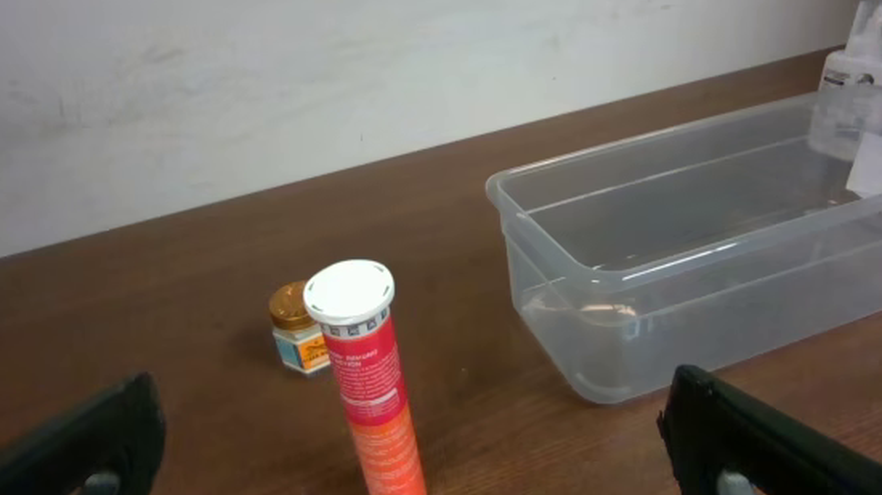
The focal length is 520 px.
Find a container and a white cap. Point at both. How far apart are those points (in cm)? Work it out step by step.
Container: pixel (667, 290), depth: about 24.1 cm
White cap: pixel (350, 289), depth: about 18.4 cm
Gap across the image: about 14.0 cm
Depth gap = 24.1 - 18.4 = 5.7 cm
Distance = sqrt(gap across the image^2 + depth gap^2) = sqrt(14.0^2 + 5.7^2) = 15.1 cm
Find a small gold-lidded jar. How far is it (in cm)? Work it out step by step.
Position in the image: (297, 330)
Edge pixels: (282, 288), (310, 372)
Apparent size = sqrt((310 - 282)^2 + (372 - 288)^2) = 89 px
True size: about 5.8 cm
Distance = focal length * true size / apparent size = 520 * 5.8 / 89 = 33.9 cm
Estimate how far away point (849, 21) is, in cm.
79.7
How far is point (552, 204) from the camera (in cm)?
34.5
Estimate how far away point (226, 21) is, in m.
0.535
